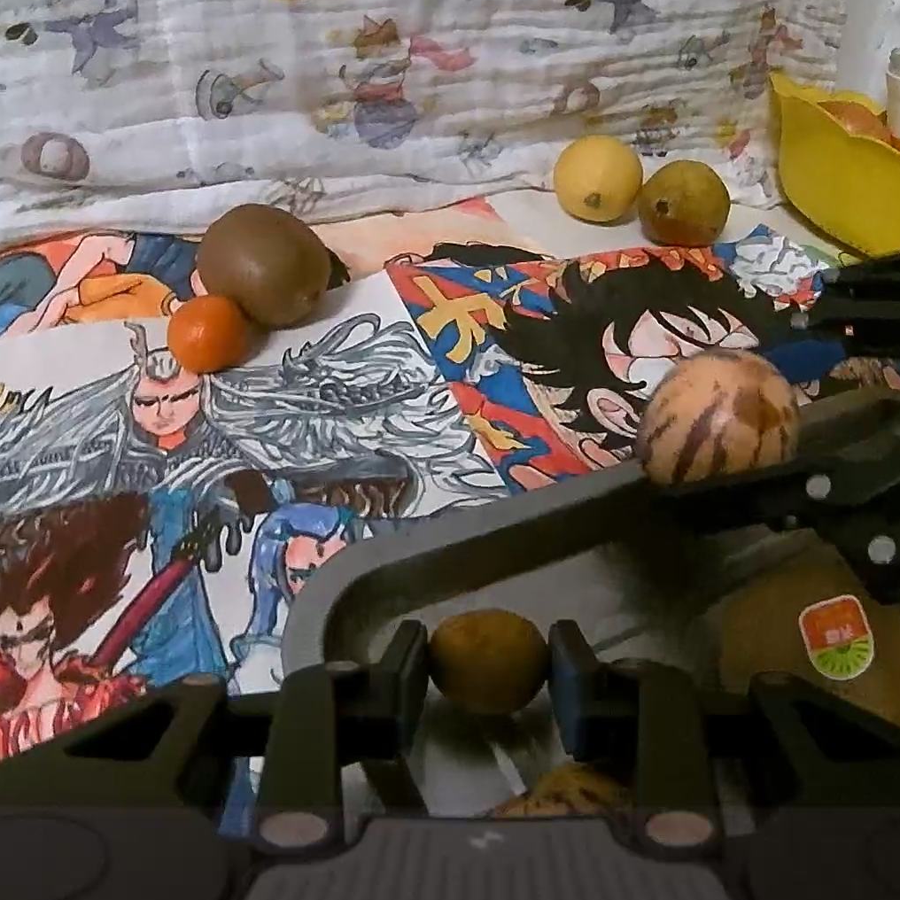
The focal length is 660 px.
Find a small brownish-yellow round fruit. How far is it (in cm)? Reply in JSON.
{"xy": [488, 658], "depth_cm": 14.6}
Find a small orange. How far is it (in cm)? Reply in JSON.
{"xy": [207, 334], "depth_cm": 24.0}
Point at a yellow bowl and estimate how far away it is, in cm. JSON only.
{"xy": [877, 197], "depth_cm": 36.3}
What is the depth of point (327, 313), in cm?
29.0
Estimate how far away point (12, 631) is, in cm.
15.2
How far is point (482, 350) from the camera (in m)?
0.28
